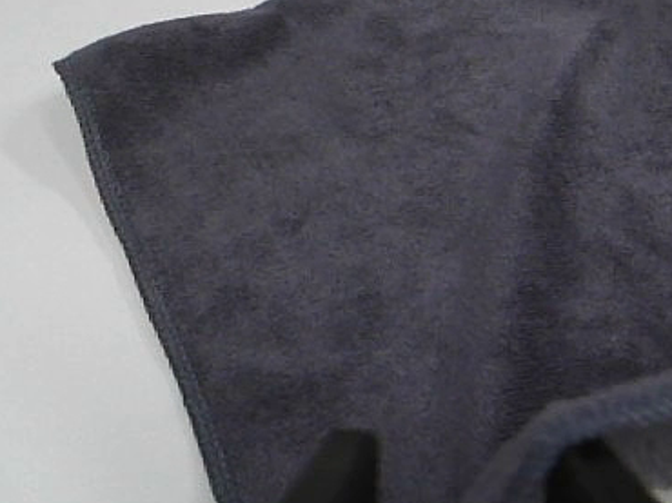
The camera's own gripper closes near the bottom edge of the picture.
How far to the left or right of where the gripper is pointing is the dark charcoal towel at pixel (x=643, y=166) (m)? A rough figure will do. 0.06 m right
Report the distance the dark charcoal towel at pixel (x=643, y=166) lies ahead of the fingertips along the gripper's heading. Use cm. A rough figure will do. 18 cm
